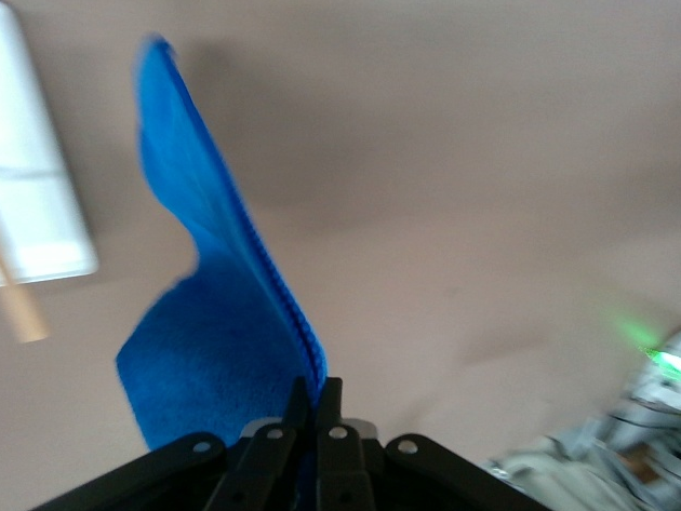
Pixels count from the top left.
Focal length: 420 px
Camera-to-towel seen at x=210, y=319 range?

208 millimetres

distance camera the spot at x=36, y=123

357 millimetres

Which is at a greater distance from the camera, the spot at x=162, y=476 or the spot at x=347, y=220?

the spot at x=347, y=220

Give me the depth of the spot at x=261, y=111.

418 millimetres

